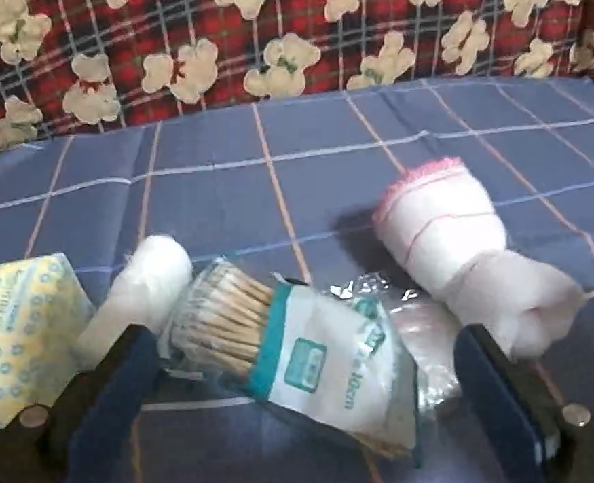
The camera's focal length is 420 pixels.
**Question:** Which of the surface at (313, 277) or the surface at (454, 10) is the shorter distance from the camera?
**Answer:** The surface at (313, 277).

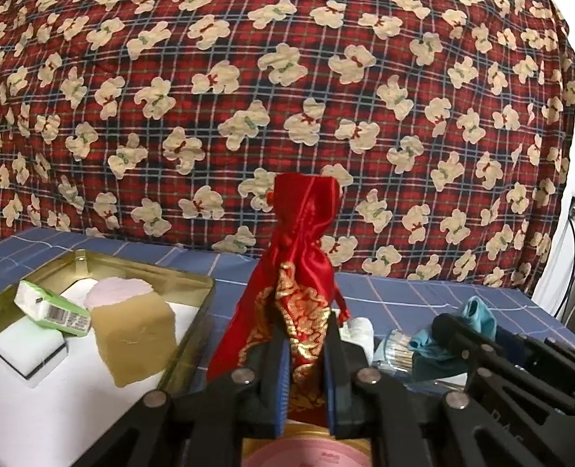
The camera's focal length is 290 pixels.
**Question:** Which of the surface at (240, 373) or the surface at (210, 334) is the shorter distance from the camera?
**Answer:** The surface at (240, 373).

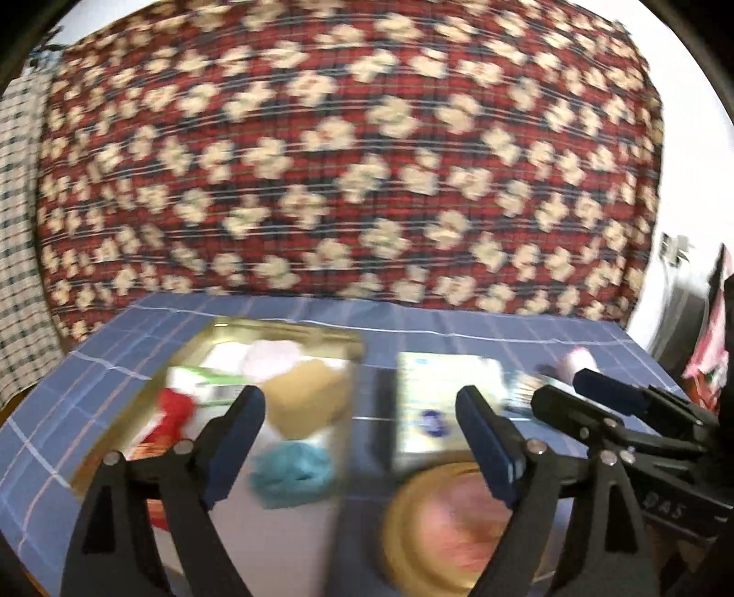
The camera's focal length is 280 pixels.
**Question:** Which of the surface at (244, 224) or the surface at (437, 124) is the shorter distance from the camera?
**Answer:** The surface at (437, 124).

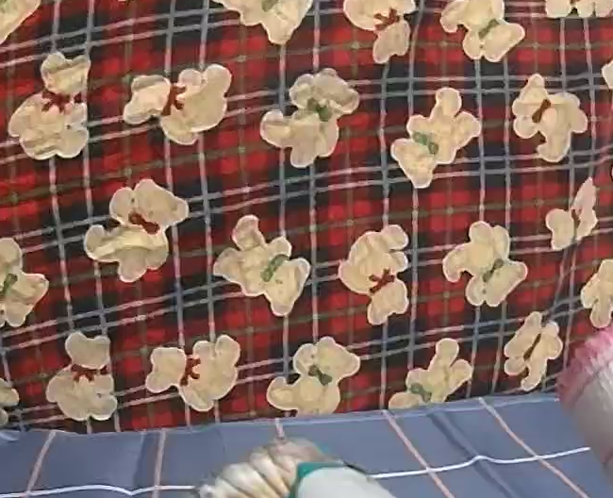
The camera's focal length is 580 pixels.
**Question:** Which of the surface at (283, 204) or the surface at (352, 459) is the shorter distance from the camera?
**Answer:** The surface at (352, 459).

